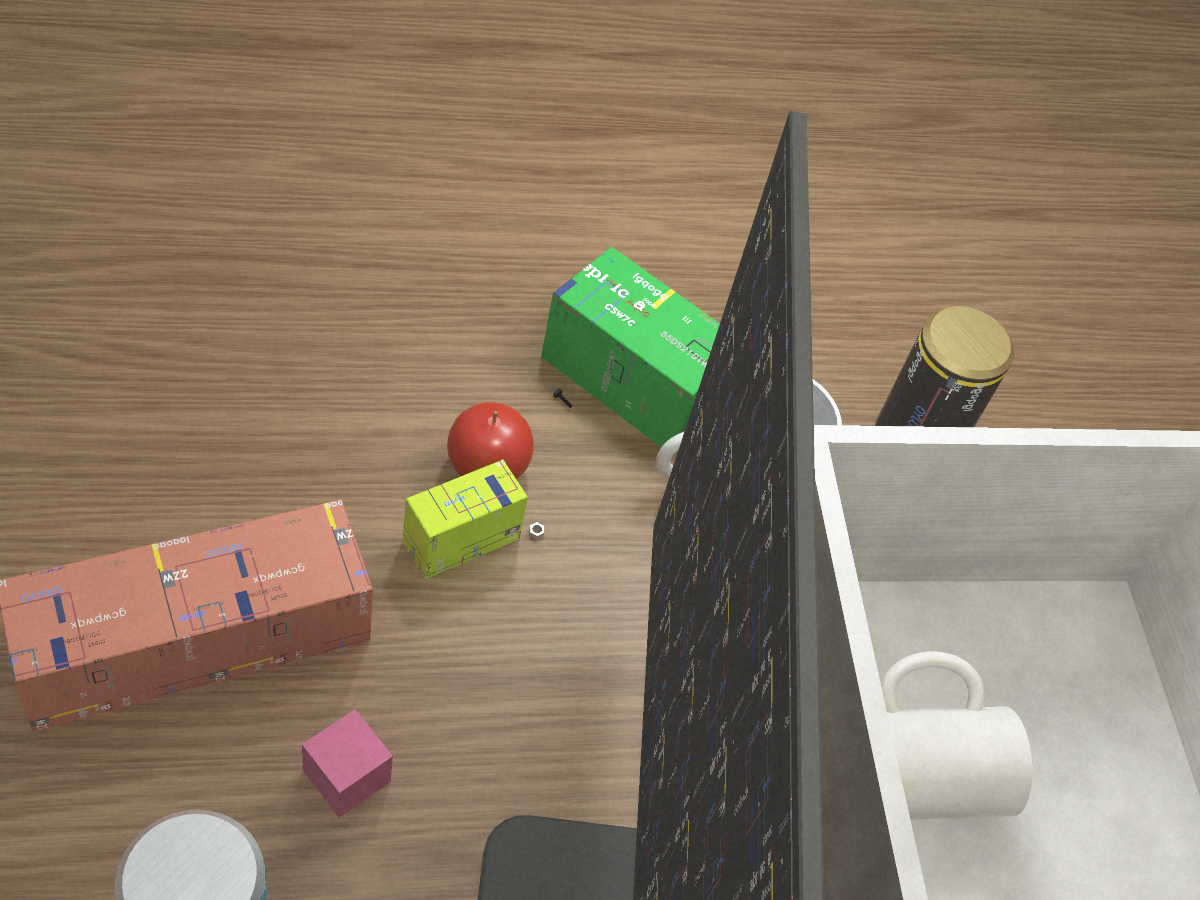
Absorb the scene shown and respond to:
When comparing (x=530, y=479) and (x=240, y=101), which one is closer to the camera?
(x=530, y=479)

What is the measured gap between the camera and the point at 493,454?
1013 mm

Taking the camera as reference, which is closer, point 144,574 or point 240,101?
point 144,574

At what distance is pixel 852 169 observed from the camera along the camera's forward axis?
51.46 inches

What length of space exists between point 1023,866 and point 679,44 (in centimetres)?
79.1

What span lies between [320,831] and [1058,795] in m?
0.475

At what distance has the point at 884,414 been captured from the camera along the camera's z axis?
1.111m

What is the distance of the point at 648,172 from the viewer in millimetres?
1266

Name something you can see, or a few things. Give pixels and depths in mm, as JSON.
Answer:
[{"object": "can", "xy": [949, 371], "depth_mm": 1026}]

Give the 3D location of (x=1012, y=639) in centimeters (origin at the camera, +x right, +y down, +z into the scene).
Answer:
(28.8, 13.2, 104.2)

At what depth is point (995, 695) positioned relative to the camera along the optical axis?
1.014 m

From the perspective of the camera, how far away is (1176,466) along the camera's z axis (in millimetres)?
965

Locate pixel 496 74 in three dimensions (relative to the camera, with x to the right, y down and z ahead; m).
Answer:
(-0.091, -0.330, 1.310)

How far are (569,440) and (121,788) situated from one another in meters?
0.391

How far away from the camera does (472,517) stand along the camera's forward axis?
38.35 inches

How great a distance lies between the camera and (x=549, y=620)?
1.000 m

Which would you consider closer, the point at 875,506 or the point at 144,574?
the point at 144,574

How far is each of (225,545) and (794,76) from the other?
72.9 cm
